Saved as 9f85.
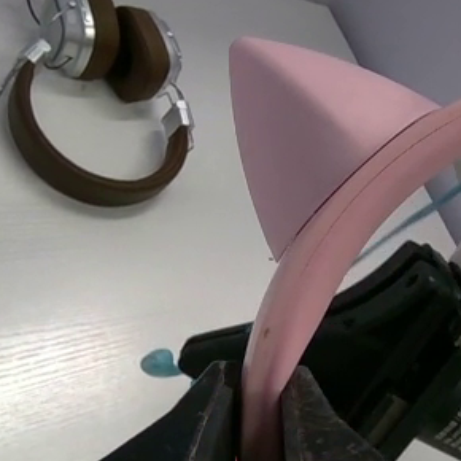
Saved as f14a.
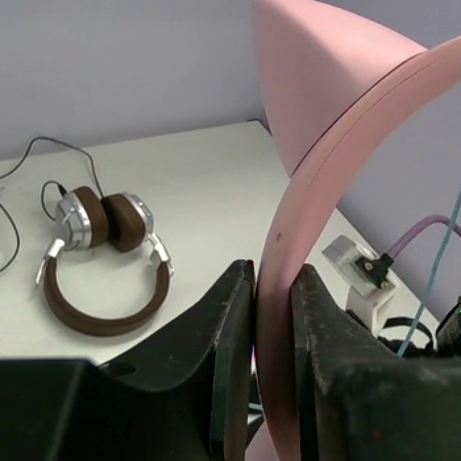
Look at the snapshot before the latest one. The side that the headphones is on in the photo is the left.
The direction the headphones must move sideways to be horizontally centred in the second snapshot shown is right.
